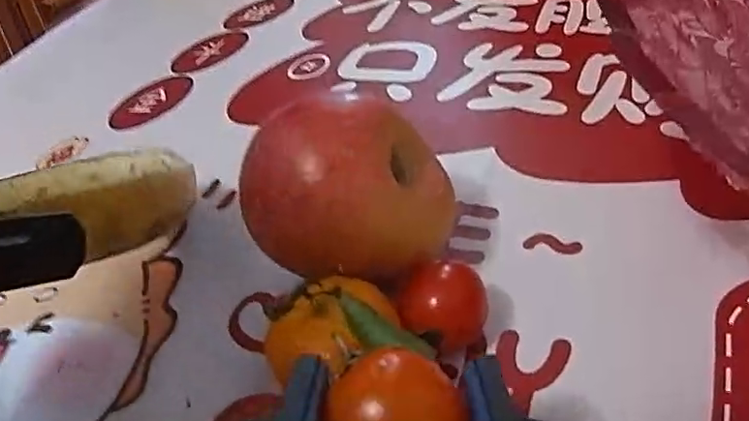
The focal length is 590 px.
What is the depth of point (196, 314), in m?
0.21
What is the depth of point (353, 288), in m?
0.16
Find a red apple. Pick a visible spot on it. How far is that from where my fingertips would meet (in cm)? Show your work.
Where the fingertips would meet: pixel (400, 380), depth ≈ 12.9 cm
Red apple: pixel (341, 187), depth ≈ 16.9 cm
Forward = object depth - fingertip depth = 16.9 - 12.9 = 4.0 cm
Right of the fingertips ≈ -1.7 cm
Down from the fingertips ≈ -4.5 cm
Distance = √(forward² + right² + down²) = √(4.0² + (-1.7)² + (-4.5)²) = 6.3 cm
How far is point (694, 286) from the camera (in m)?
0.18
